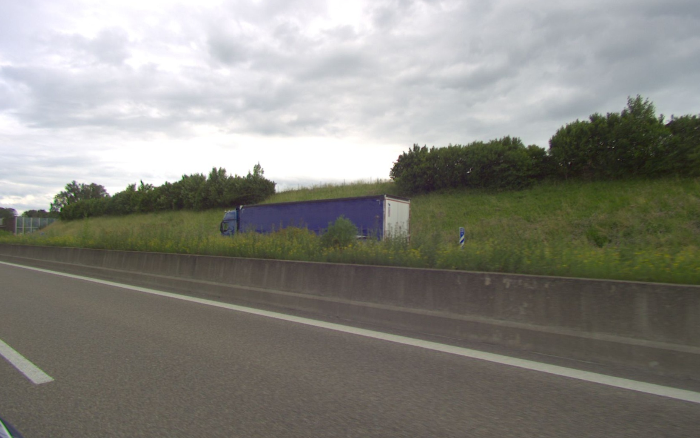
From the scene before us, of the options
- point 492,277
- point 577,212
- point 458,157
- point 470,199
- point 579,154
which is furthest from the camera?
point 458,157

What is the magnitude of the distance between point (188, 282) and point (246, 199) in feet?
193

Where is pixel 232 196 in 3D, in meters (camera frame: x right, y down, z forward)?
(-19.20, -3.53, 69.38)

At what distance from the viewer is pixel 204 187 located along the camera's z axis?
243 ft

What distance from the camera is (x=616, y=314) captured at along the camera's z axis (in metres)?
4.74

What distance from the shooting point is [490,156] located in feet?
137

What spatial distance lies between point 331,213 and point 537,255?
20.0 metres

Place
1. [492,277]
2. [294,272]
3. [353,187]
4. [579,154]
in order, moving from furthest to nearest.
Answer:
[353,187]
[579,154]
[294,272]
[492,277]

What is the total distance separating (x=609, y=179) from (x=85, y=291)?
39.1 metres

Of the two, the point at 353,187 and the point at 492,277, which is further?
the point at 353,187

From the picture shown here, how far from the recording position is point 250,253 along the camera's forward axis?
988cm

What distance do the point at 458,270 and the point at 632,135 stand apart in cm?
3555

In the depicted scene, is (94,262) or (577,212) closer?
(94,262)

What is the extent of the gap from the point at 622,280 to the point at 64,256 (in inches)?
765

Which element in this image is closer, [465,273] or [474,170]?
[465,273]

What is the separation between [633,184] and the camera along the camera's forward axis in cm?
3438

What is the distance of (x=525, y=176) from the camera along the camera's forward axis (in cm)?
3963

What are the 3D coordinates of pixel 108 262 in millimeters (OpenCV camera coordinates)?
(-8186, 1439, 14238)

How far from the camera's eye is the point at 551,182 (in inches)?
1549

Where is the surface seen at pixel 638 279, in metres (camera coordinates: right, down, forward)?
(3.31, 0.67, 4.89)

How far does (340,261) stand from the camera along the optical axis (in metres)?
7.86

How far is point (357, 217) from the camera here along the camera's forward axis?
24.5m

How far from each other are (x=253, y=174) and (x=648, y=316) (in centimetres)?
6746
